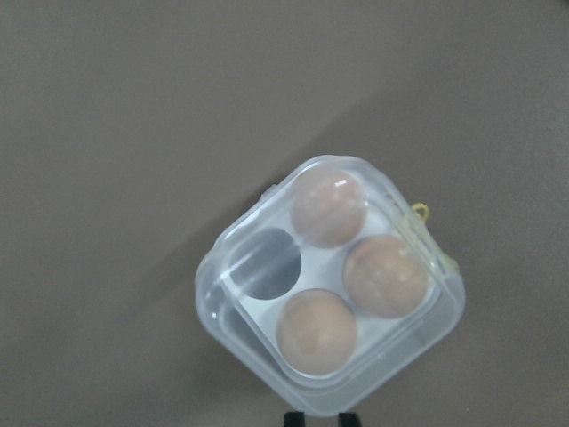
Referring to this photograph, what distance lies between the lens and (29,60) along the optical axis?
29.5cm

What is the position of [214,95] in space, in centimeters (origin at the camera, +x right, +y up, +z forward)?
(-4.7, 7.7, 27.3)

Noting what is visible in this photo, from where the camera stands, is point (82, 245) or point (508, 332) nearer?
point (508, 332)

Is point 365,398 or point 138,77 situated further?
point 138,77

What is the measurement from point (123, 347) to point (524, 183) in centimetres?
27.3

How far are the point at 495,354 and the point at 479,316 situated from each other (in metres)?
0.023

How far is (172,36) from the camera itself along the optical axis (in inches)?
10.99

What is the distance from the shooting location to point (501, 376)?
9.39 inches

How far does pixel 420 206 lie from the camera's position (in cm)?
24.9

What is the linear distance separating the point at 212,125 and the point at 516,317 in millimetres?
220

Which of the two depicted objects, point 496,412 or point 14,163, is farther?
point 14,163

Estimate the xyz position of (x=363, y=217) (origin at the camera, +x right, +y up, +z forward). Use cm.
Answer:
(4.1, -0.3, 21.8)

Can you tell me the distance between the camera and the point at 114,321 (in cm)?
27.6

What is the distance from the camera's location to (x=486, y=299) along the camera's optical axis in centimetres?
24.2

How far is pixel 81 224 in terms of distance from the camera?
0.927ft

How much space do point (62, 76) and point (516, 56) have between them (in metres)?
0.299

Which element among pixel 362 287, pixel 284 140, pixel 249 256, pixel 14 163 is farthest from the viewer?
pixel 14 163

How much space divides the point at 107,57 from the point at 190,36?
6.2 cm

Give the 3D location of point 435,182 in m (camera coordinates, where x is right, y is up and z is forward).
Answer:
(0.091, 0.018, 0.249)

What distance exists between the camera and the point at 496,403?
0.782 ft

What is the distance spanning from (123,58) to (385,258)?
0.731 ft

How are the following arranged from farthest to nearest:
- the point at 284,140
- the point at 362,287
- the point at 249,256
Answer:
1. the point at 284,140
2. the point at 249,256
3. the point at 362,287

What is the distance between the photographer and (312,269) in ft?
0.743
